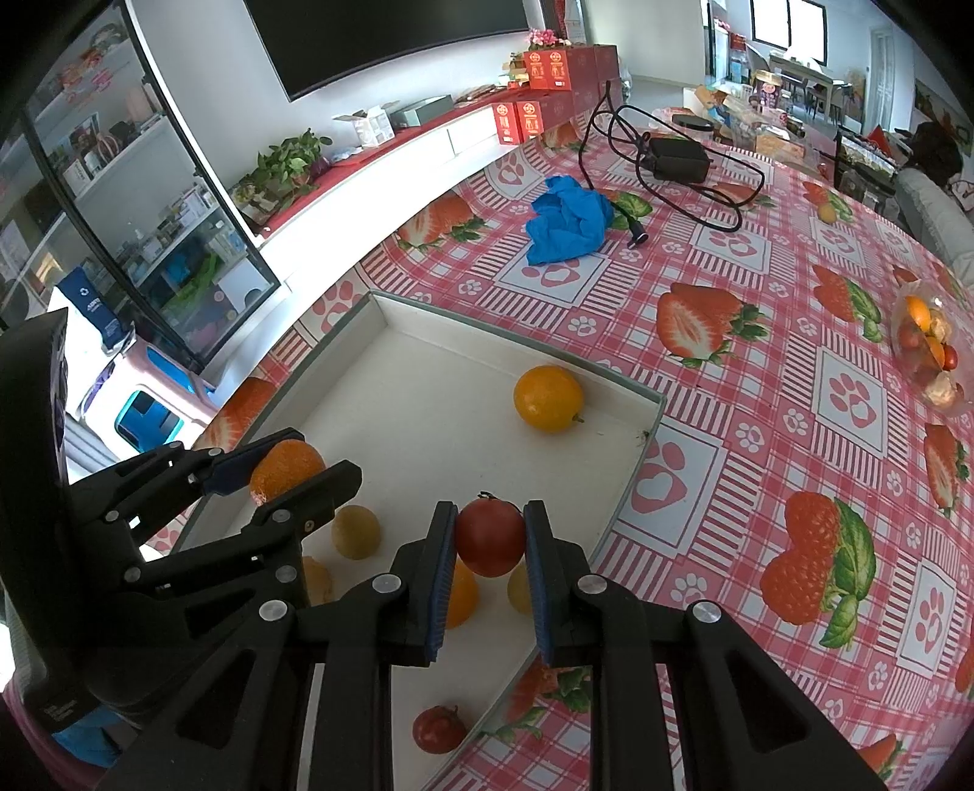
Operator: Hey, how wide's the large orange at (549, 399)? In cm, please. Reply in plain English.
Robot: Roughly 3.3 cm.
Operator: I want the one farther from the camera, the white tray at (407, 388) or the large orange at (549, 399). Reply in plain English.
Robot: The white tray is the farther one.
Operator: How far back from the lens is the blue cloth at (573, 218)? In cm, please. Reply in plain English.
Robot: It's 29.5 cm away.
